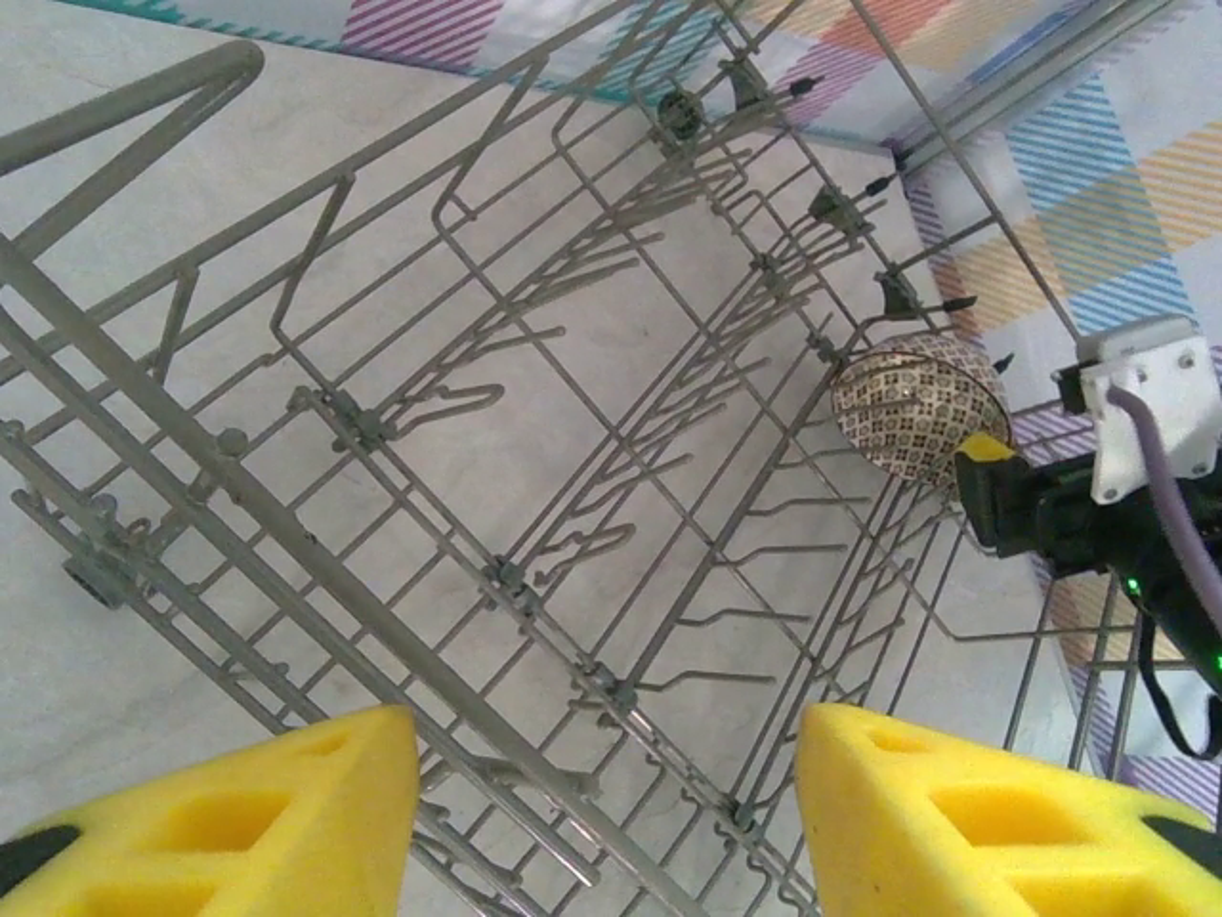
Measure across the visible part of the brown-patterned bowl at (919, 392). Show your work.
Real span ~ 10.3 cm
Edges: (863, 453), (988, 358)
Span in the image = sqrt((988 - 863)**2 + (453 - 358)**2) = 157 px
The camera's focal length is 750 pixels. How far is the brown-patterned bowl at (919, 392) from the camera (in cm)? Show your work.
Distance = focal length * real span / span in the image = 750 * 10.3 / 157 = 49.2 cm
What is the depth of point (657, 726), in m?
0.435
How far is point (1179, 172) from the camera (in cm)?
63.1
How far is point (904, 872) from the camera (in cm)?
6.3
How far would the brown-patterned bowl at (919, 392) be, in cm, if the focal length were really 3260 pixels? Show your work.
Distance = focal length * real span / span in the image = 3260 * 10.3 / 157 = 213.9 cm
